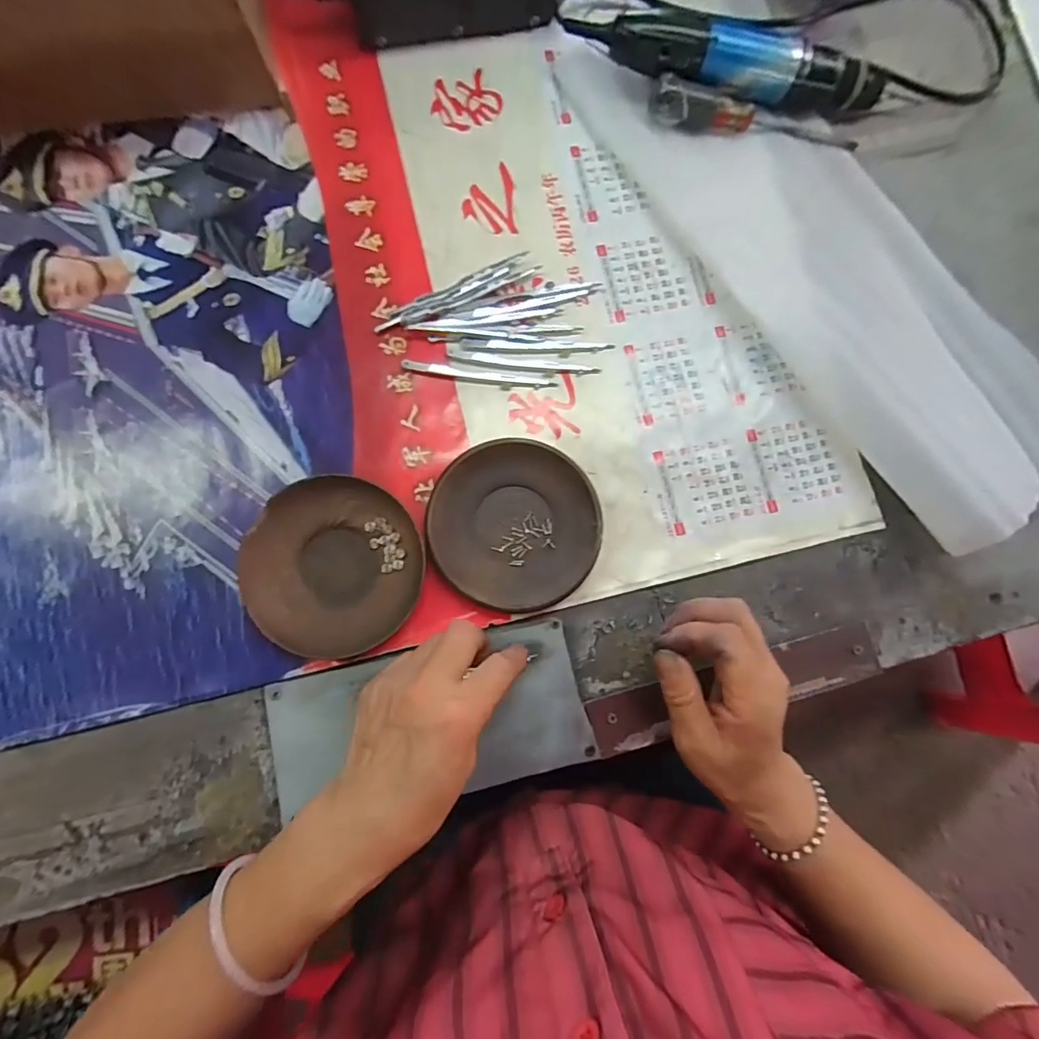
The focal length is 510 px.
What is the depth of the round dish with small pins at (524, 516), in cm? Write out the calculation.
Opposite edges: (424, 526), (602, 526)
Actual size across the view ≈ 12.1 cm
Size in pixels = 602 - 424 = 178 px
Depth = focal length * actual size / size in pixels = 510 * 12.1 / 178 = 34.7 cm
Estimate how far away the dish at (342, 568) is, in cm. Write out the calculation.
Opposite edges: (237, 571), (425, 569)
Actual size across the view ≈ 12.4 cm
Size in pixels = sqrt((425 - 237)^2 + (571 - 569)^2) = 188 px
Depth = focal length * actual size / size in pixels = 510 * 12.4 / 188 = 33.6 cm
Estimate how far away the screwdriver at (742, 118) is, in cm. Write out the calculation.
Opposite edges: (652, 86), (852, 152)
Actual size across the view ≈ 15.8 cm
Size in pixels = sqrt((852 - 652)^2 + (152 - 86)^2) = 211 px
Depth = focal length * actual size / size in pixels = 510 * 15.8 / 211 = 38.2 cm
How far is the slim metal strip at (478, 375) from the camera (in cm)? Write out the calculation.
Opposite edges: (401, 366), (555, 385)
Actual size across the view ≈ 11.0 cm
Size in pixels = sqrt((555 - 401)^2 + (385 - 366)^2) = 155 px
Depth = focal length * actual size / size in pixels = 510 * 11.0 / 155 = 36.2 cm
